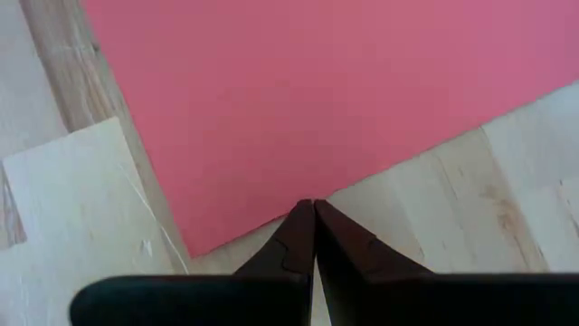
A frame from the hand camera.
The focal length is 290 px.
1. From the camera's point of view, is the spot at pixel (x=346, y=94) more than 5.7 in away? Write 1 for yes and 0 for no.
0
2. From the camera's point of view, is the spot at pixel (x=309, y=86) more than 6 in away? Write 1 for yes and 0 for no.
0
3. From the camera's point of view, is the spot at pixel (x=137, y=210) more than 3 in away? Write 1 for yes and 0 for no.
1
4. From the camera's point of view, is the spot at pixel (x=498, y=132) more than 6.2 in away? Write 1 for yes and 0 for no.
0
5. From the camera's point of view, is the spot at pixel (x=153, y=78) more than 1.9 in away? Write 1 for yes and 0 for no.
1
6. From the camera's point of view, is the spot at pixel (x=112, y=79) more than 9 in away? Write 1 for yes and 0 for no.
0
